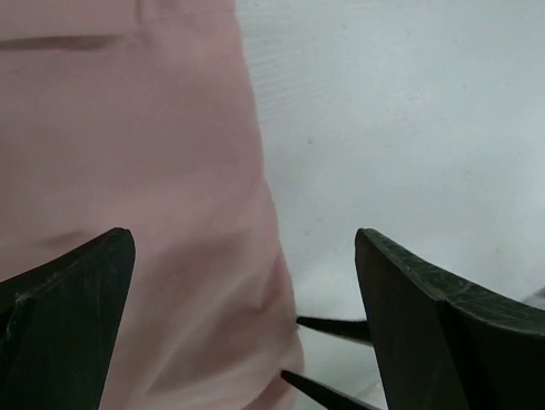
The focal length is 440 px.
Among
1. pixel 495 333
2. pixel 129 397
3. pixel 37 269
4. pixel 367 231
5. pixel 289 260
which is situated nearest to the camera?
pixel 495 333

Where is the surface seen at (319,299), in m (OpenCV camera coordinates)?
(0.034, 0.069, 0.322)

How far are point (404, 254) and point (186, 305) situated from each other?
144 mm

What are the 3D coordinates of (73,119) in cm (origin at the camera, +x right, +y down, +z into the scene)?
(-8.5, -3.7, 18.3)

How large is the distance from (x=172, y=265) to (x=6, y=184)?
86 millimetres

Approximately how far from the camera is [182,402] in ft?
0.766

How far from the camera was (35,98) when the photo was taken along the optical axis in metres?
0.173

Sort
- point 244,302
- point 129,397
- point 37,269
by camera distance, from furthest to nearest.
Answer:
point 244,302 → point 129,397 → point 37,269

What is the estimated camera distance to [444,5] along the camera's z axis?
0.294 meters

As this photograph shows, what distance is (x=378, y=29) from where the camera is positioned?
0.892ft

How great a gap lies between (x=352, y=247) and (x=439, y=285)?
23.1 centimetres

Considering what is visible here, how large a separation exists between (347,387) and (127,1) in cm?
33.5

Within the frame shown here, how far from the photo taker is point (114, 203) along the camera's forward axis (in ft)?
0.659

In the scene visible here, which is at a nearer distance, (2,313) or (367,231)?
(2,313)

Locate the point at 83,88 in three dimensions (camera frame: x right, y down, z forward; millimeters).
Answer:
(-81, -50, 183)

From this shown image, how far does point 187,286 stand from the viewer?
22.9 centimetres

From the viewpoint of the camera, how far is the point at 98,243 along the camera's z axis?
0.123 meters

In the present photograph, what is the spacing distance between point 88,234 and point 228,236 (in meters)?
0.074

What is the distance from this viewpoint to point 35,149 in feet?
0.581

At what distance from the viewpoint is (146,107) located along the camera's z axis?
0.200 meters

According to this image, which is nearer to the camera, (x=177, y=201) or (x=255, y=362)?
(x=177, y=201)

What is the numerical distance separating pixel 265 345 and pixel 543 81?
332 mm

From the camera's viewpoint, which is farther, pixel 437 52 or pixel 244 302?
pixel 437 52
